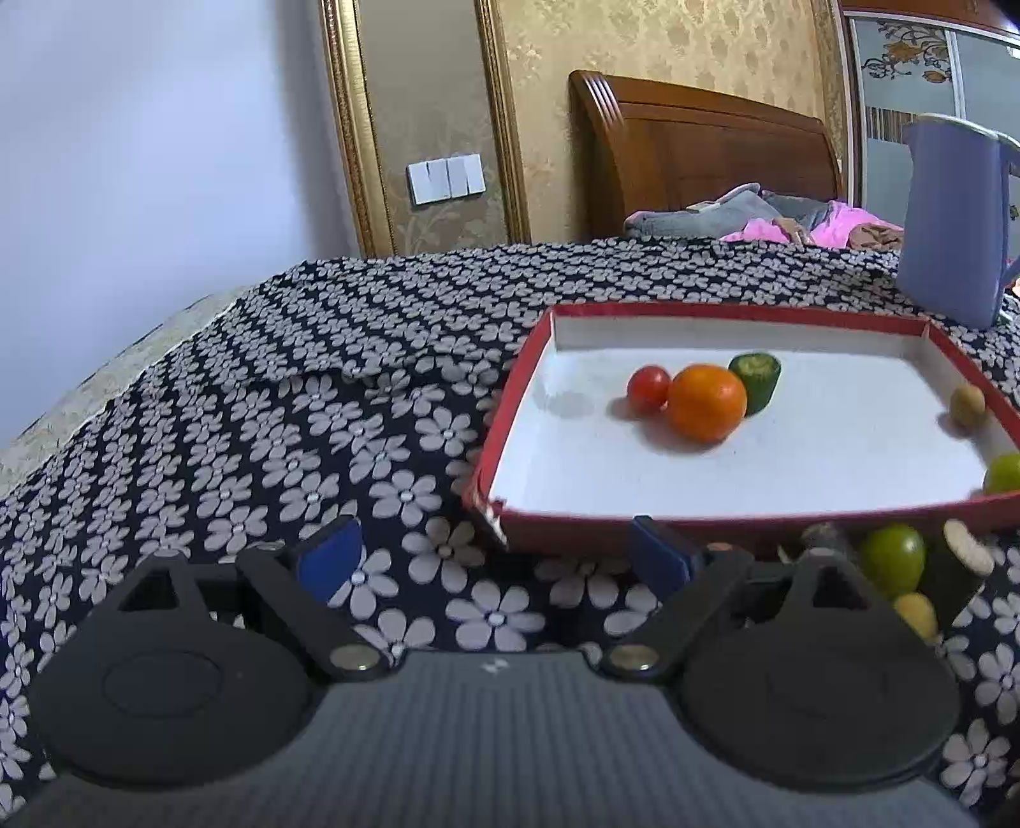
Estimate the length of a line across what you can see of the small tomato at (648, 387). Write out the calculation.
True span ≈ 3.1 cm
Edges: (642, 418), (653, 365)
Apparent span = sqrt((653 - 642)^2 + (418 - 365)^2) = 54 px
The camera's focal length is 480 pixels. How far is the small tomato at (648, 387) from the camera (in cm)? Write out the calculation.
Distance = focal length * true span / apparent span = 480 * 3.1 / 54 = 27.6 cm
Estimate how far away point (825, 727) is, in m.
0.038
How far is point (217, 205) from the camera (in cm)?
77.9
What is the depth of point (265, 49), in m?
0.693
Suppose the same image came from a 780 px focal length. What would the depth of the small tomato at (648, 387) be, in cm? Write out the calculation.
Distance = focal length * true span / apparent span = 780 * 3.1 / 54 = 44.8 cm
